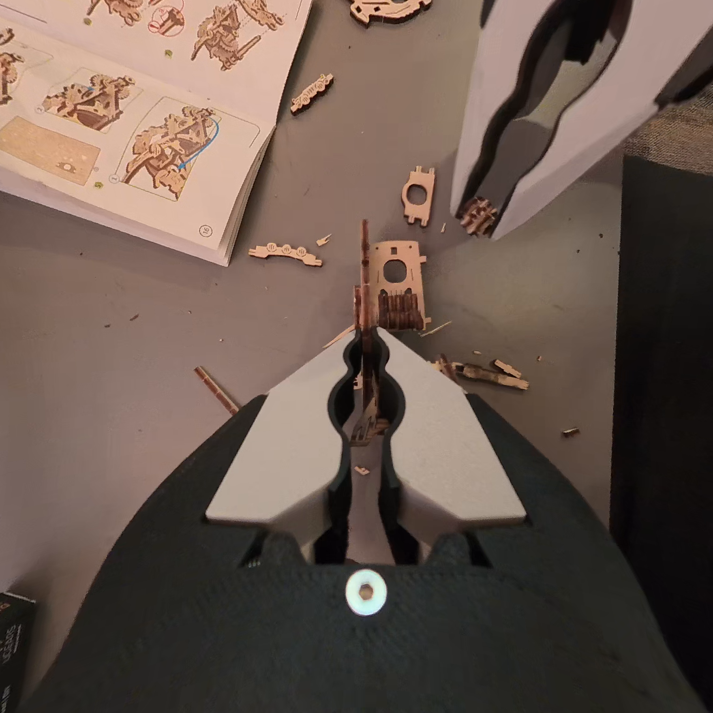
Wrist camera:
From the viewpoint of this photo, the spot at pixel <265, 37> is 0.19 metres away.
Judging by eye, the spot at pixel <519, 149> is 0.21 metres from the camera.
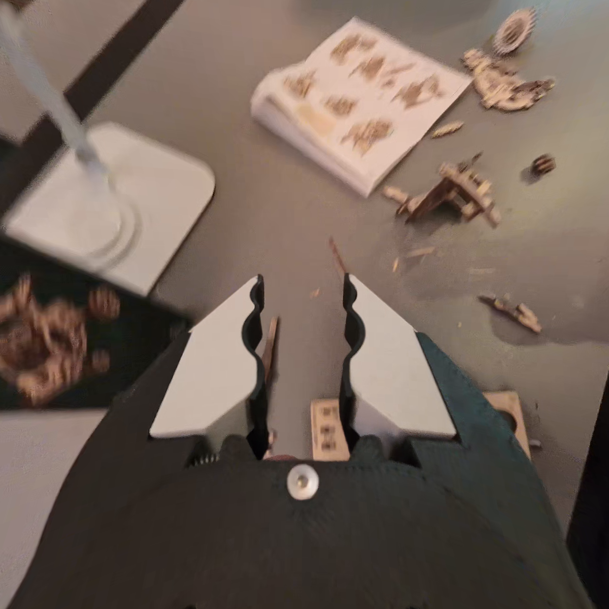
From the viewpoint of this photo, the spot at pixel <521, 292> is 0.23 metres away.
Judging by eye, the spot at pixel <131, 445> is 0.06 metres from the camera.
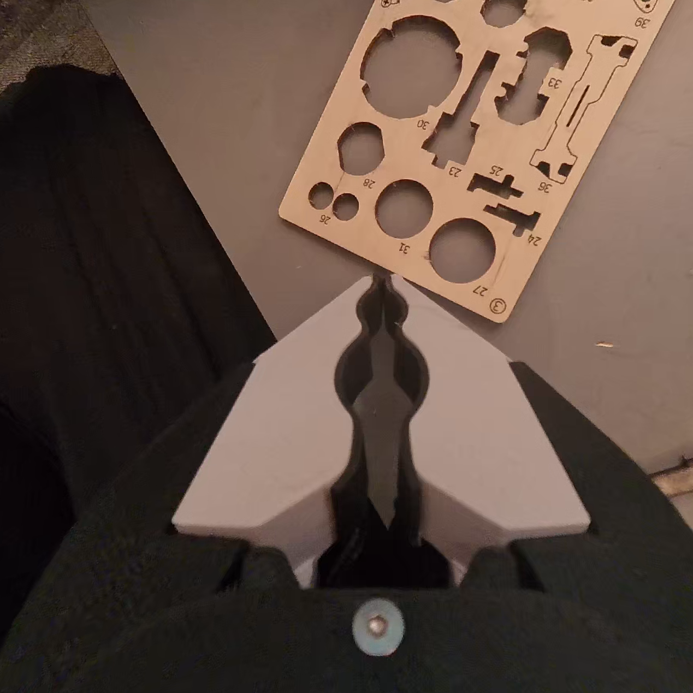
From the viewpoint of this photo, the spot at pixel <431, 288> is 0.15 metres away.
Judging by eye, the spot at pixel <136, 8> is 0.18 metres from the camera.
